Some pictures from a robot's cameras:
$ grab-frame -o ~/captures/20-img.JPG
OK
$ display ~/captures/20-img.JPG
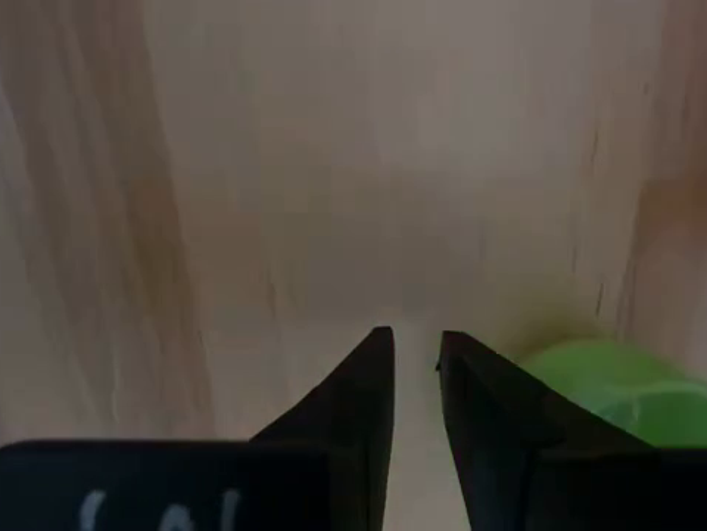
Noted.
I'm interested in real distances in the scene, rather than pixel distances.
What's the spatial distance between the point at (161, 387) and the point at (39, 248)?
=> 1.6 inches.
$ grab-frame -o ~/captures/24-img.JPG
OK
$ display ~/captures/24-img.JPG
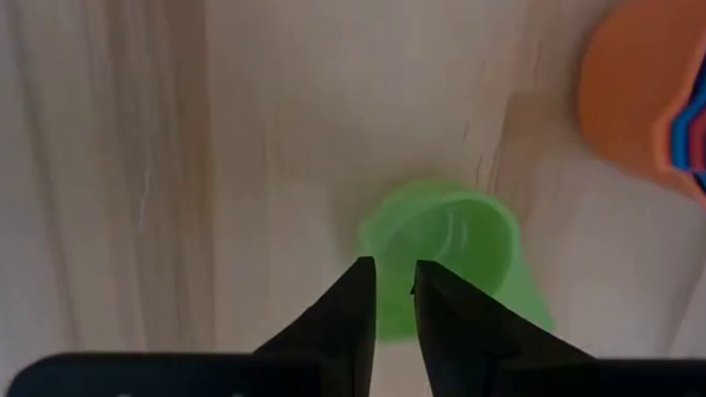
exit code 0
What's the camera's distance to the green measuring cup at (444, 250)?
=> 6.0 inches.
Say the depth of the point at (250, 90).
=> 5.2 inches.
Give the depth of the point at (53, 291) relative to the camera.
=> 5.4 inches.
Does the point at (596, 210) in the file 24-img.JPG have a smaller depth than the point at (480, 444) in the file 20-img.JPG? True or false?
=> False.
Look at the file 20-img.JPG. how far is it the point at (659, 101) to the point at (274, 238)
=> 3.7 inches.
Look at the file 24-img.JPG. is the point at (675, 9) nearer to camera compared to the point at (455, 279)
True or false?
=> False.
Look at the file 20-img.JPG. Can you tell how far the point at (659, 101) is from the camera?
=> 4.2 inches.
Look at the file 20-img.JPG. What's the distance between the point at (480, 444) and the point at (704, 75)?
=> 3.9 inches.
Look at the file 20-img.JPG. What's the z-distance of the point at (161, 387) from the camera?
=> 4.5 inches.
